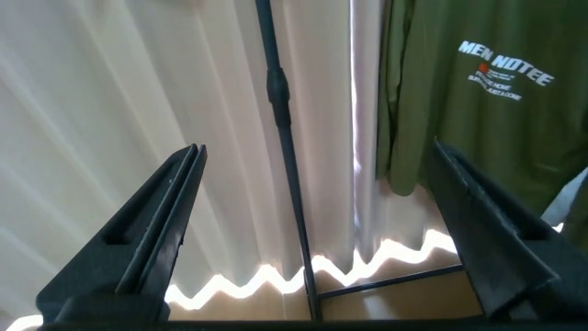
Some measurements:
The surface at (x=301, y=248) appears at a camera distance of 74 cm.
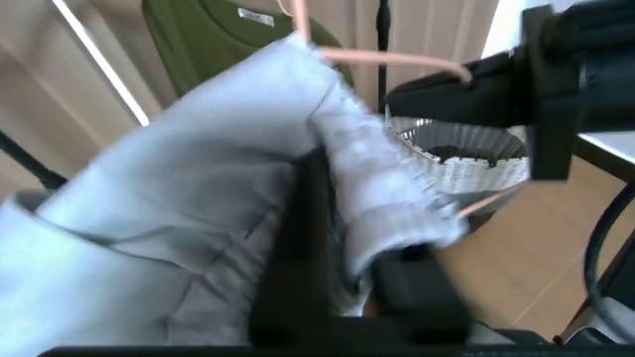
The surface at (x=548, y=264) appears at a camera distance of 111 cm.
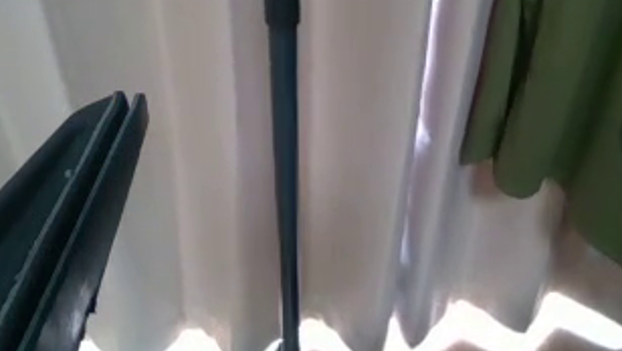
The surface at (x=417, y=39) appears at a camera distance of 72 cm.
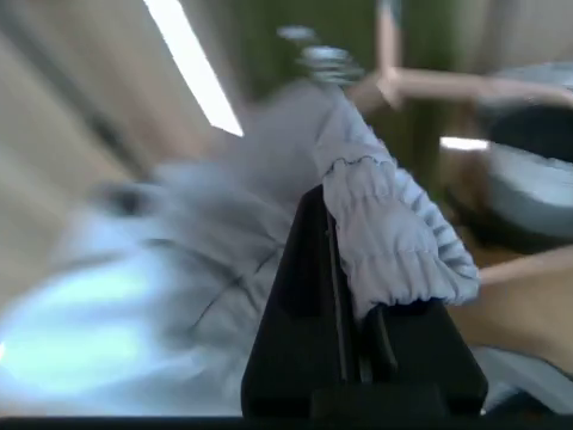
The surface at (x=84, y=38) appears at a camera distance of 71 cm.
